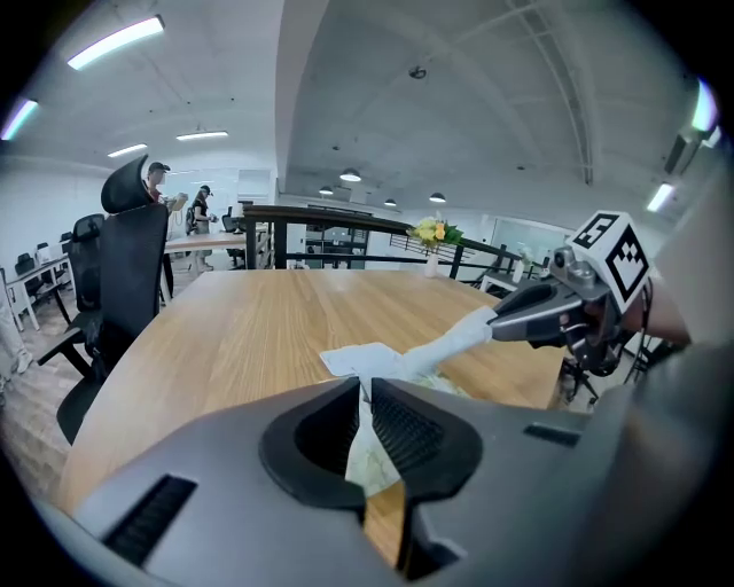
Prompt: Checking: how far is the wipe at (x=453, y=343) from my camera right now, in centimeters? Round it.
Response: ~17 centimeters

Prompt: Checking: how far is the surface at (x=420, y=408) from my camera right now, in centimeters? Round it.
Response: ~7 centimeters

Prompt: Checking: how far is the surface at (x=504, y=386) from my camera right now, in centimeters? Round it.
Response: ~23 centimeters

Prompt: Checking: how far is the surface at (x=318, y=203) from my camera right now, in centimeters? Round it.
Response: ~615 centimeters

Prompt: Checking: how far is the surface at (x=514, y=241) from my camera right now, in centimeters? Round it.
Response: ~432 centimeters

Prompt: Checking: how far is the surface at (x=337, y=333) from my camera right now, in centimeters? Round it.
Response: ~33 centimeters

